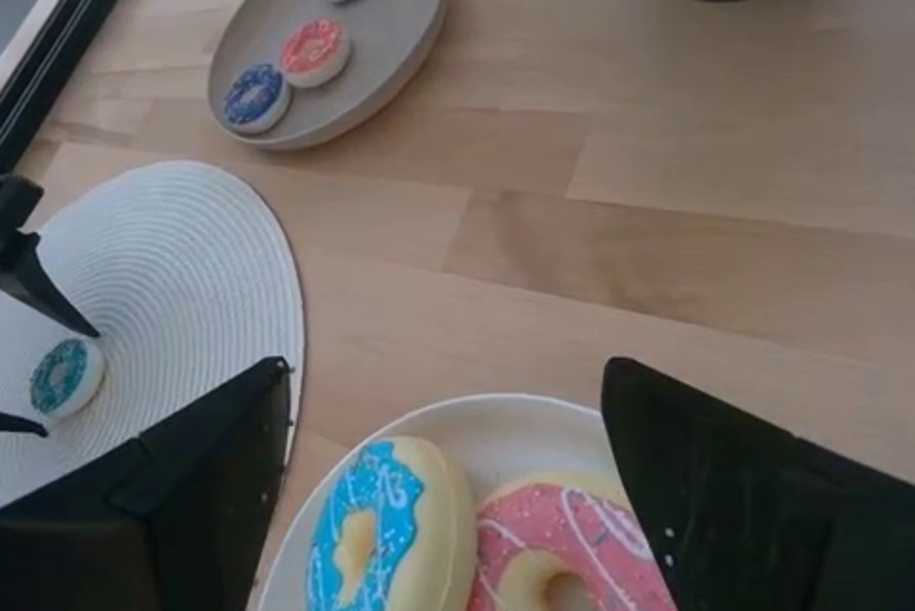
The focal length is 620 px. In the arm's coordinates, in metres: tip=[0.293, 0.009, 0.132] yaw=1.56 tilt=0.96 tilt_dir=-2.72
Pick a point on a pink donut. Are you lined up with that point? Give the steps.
Pink donut: pixel (569, 558)
Spot straight below the gripper: (640, 494)
Error right in the picture ≈ -0.019 m
Error up in the picture ≈ -0.022 m
Picture right, in the arm's axes = (cos(yaw), sin(yaw)) = (cos(1.56), sin(1.56)) = (0.011, 1.000)
Picture up, in the arm's axes = (-sin(yaw), cos(yaw)) = (-1.000, 0.011)
Move = error right × picture right + error up × picture up = -0.019 × (0.011, 1.000) + (-0.022) × (-1.000, 0.011) = (0.022, -0.019) m
Goal = tip + move = (0.293, 0.009) + (0.022, -0.019) = (0.315, -0.010) m
Distance to move = √(0.022² + (-0.019)²) = 0.029 m
Lined up (within 0.02 m)? 0.029 ≥ 0.02, so no
